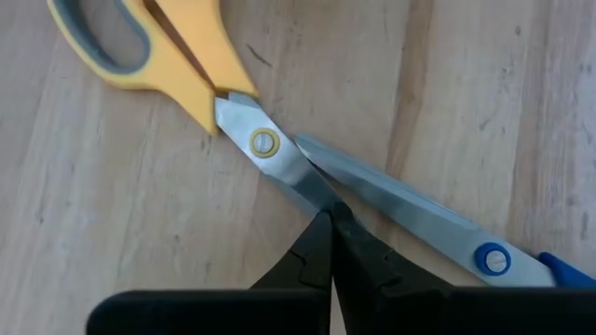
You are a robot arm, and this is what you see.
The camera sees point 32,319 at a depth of 11.5 cm.
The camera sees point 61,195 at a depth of 11.5 cm.
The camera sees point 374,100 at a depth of 11.6 cm.
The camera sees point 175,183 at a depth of 11.7 cm.
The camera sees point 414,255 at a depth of 10.9 cm.
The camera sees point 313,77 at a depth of 11.8 cm.
